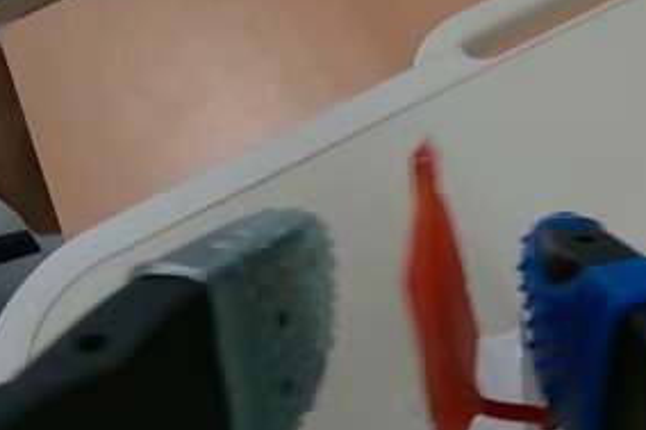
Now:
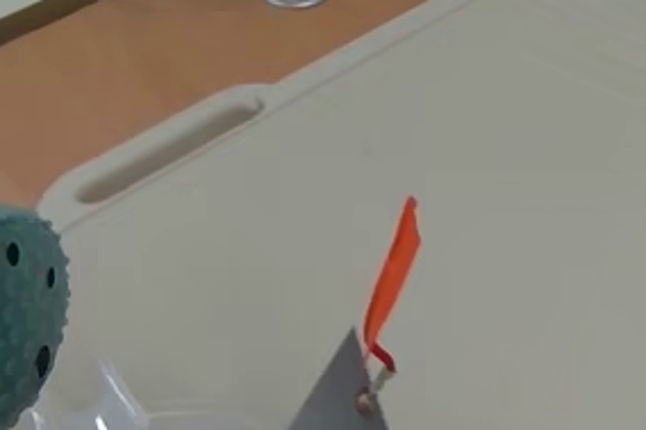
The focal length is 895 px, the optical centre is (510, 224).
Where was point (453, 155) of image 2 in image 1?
out of view
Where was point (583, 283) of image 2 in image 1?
out of view
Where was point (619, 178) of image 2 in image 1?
out of view
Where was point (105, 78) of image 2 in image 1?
out of view
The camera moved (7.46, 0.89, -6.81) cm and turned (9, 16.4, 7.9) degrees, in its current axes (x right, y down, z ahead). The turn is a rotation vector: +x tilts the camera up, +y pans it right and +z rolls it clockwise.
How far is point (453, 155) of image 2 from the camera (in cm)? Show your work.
Match in image 1: out of view, so can't triangulate
Depth by eye ≈ 44.4 cm
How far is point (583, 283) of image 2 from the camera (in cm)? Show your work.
Match in image 1: out of view, so can't triangulate
Depth by eye ≈ 39.5 cm
